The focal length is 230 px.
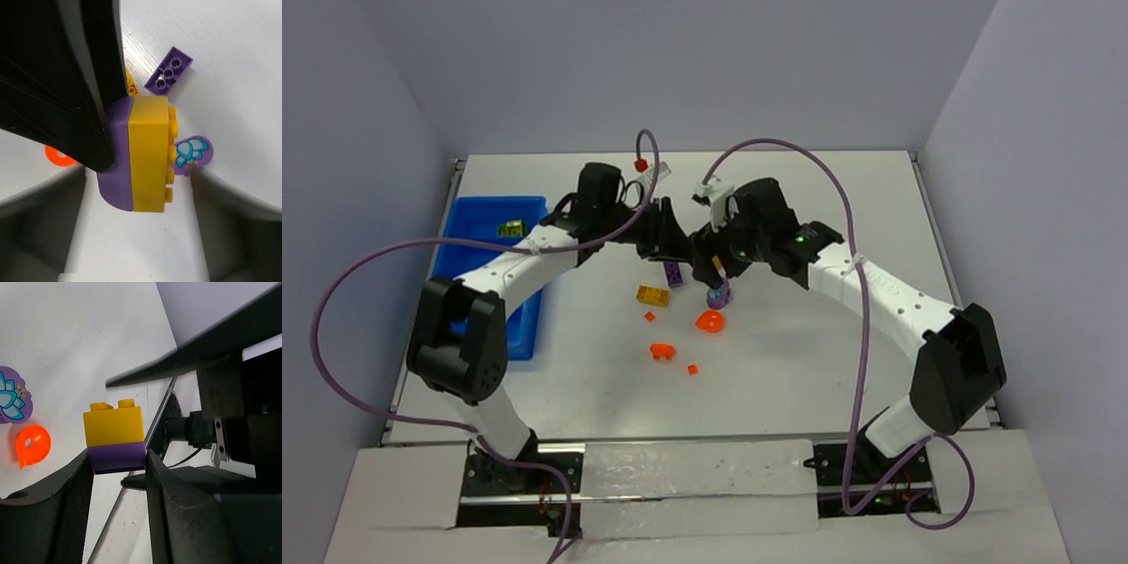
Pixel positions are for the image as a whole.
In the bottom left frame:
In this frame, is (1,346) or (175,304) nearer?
(1,346)

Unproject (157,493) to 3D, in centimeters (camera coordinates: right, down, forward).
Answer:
(0.6, 2.4, 8.0)

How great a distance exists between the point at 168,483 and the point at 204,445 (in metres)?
0.450

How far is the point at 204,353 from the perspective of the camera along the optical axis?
11.8cm

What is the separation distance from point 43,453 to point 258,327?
0.867ft

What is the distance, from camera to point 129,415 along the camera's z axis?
0.401ft

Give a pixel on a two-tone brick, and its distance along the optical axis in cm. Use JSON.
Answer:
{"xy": [114, 426], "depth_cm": 12.2}

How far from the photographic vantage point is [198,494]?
78 mm

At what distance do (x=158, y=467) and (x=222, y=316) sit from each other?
64.1 cm

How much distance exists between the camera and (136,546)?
1.699 feet

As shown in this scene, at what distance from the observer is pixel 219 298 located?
598 mm

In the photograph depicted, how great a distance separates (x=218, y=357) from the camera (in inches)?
4.86

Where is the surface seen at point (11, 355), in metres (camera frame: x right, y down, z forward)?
(-0.155, -0.081, 0.266)

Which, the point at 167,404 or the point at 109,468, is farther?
the point at 167,404

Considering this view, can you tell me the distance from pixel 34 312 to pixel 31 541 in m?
0.313

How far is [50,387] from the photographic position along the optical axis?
0.313m

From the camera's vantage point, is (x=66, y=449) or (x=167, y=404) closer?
(x=66, y=449)

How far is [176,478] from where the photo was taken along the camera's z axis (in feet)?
0.316
